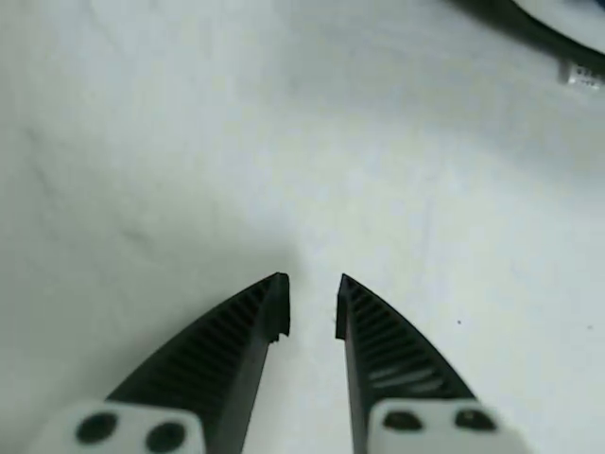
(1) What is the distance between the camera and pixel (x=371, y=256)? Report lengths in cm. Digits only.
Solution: 15
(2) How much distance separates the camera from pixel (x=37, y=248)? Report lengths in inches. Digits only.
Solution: 5
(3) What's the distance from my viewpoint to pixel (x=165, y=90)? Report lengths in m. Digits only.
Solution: 0.14
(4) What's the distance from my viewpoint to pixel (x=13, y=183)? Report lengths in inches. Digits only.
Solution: 5
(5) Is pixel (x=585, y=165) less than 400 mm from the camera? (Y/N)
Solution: Y.
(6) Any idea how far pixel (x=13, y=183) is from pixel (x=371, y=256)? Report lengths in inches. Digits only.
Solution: 4
